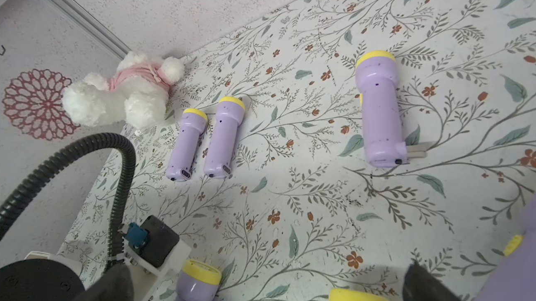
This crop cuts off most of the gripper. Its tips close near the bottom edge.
Q1. How far must you still advance to be level with the lilac flashlight at <193, 122>? Answer in a sentence.
A1. Along where the gripper points, the separation between its tips and the lilac flashlight at <193, 122> is 382 millimetres.

Q2. what's the side-to-side gap from the fingers to the lilac flashlight at <193, 122>
Answer in a sentence.
A2. The left/right gap between the gripper fingers and the lilac flashlight at <193, 122> measures 138 millimetres left.

